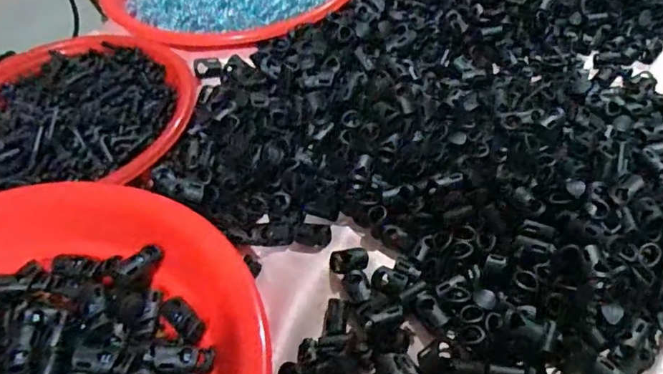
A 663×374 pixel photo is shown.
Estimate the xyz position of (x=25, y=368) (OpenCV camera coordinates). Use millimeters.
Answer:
(-141, 85, 270)

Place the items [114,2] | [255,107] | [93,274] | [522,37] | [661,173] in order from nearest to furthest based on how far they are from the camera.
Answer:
1. [661,173]
2. [93,274]
3. [255,107]
4. [522,37]
5. [114,2]

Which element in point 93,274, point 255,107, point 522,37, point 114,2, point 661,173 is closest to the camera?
point 661,173

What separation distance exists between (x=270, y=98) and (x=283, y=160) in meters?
0.046

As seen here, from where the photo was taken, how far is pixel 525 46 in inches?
15.35

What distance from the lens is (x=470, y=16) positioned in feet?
1.299

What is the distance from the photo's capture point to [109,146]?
1.183 feet

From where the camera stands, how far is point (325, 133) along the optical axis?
325 millimetres

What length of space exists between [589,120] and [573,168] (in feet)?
0.150

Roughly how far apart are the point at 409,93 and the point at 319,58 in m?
0.063

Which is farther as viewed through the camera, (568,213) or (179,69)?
(179,69)

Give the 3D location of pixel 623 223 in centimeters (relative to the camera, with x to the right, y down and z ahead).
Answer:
(15.5, 1.9, 26.1)

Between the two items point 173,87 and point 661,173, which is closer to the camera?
point 661,173

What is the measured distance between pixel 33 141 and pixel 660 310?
38.3 centimetres

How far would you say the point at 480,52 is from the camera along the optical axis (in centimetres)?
39.0

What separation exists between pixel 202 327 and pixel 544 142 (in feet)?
0.715

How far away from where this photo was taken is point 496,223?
28.6 cm

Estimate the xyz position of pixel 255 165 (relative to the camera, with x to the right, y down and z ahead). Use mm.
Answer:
(-44, -13, 330)

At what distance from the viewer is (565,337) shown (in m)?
0.252

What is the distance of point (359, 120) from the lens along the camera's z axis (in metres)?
0.325

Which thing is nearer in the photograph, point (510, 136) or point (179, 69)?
point (510, 136)

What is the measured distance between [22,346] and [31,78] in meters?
0.200

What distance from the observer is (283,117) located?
33.2cm
